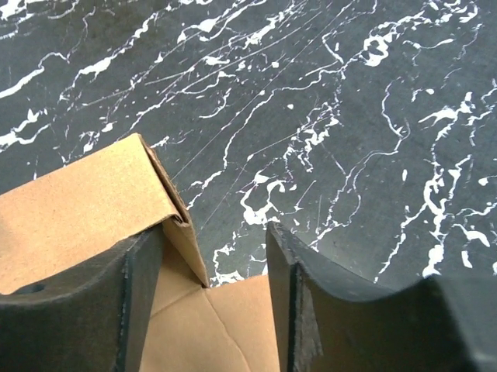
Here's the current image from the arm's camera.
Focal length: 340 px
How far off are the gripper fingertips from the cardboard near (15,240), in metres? 0.075 m
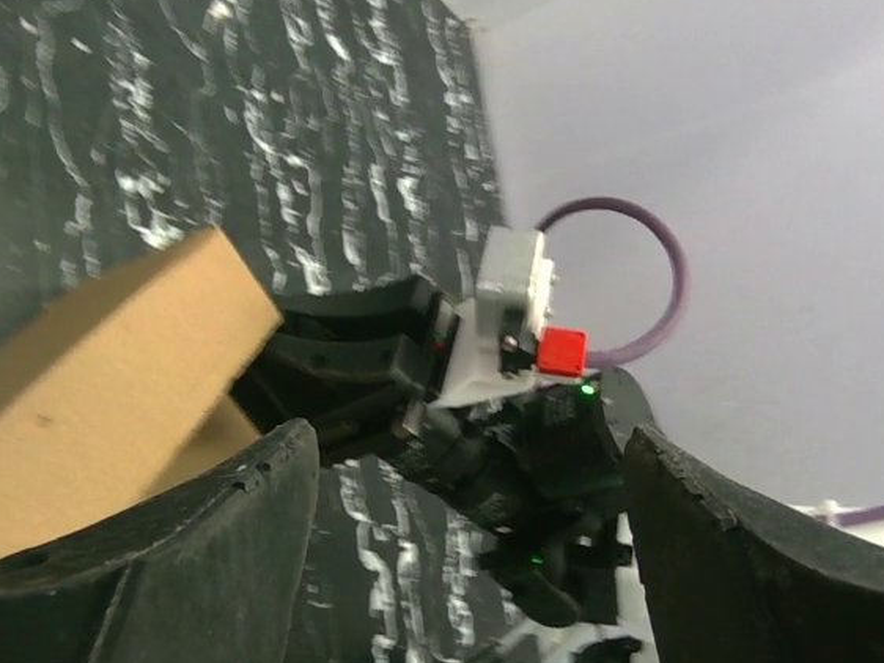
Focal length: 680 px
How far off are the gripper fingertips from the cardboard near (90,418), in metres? 0.138 m
